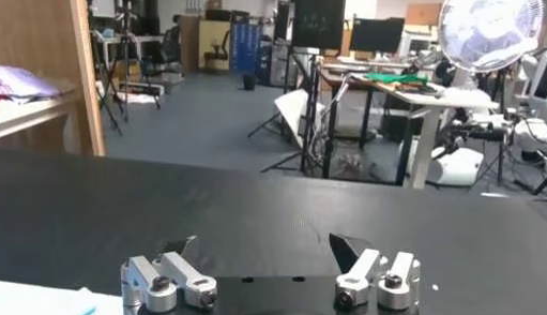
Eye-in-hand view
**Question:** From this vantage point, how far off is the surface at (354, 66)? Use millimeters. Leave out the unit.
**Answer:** 2743

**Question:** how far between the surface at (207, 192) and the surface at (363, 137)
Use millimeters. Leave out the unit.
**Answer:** 3014

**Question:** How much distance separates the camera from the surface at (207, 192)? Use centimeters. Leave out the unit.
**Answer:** 52.0

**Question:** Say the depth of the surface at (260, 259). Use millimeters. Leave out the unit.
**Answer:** 385

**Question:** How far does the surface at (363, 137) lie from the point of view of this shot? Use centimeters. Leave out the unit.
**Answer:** 337.7

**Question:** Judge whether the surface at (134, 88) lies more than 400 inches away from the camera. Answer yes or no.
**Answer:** No

